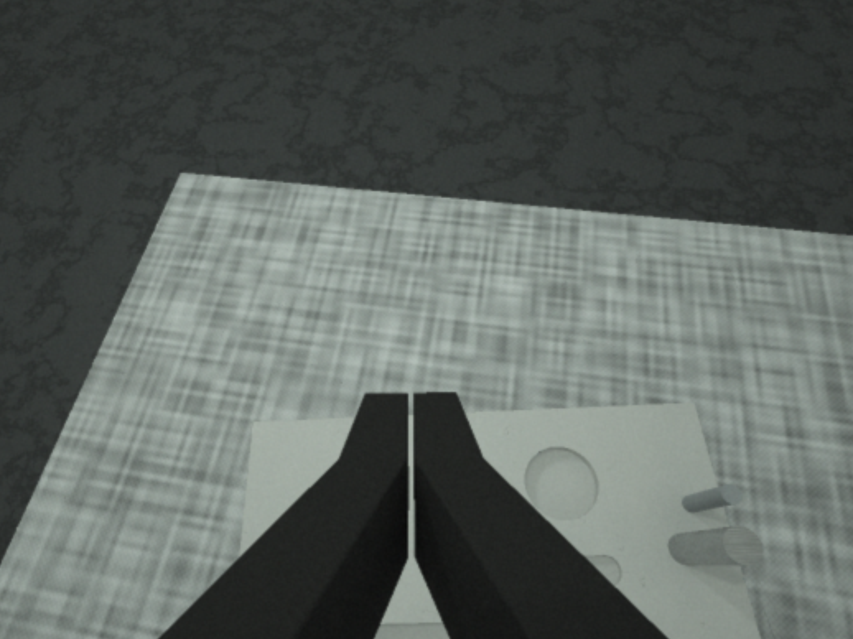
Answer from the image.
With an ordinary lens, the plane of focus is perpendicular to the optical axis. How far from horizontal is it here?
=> approximately 28°
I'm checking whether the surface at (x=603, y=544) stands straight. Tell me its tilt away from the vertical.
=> approximately 90°
